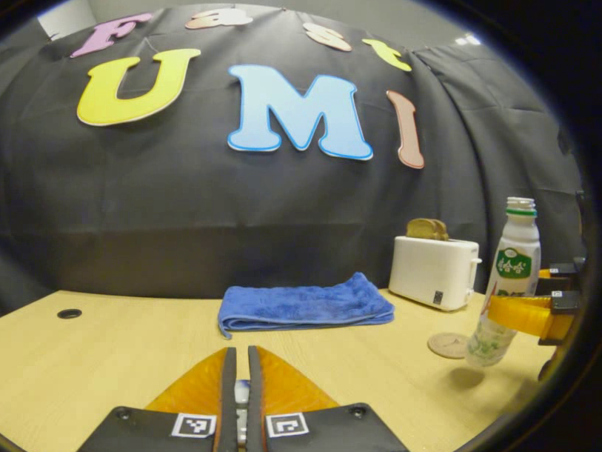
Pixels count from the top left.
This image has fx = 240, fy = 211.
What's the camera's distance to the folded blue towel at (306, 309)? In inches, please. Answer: From the lens, the folded blue towel at (306, 309) is about 16.5 inches away.
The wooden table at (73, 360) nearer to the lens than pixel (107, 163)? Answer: yes
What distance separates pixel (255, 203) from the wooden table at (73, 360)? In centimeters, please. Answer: Taking depth into account, pixel (255, 203) and the wooden table at (73, 360) are 49.3 centimeters apart.
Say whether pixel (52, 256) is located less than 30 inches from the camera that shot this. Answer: yes
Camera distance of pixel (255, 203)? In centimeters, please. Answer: From where the picture was taken, pixel (255, 203) is about 51.6 centimeters away.
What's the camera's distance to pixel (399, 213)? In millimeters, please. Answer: From where the picture was taken, pixel (399, 213) is about 661 millimeters away.
